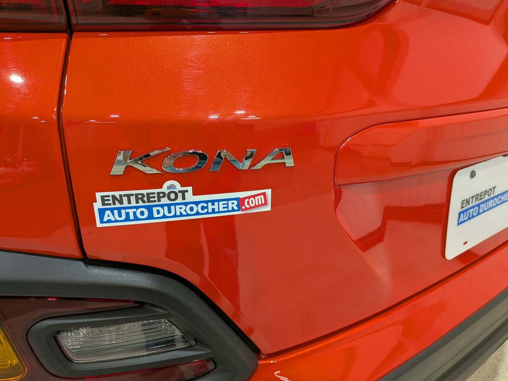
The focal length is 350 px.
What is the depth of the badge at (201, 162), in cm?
34.9
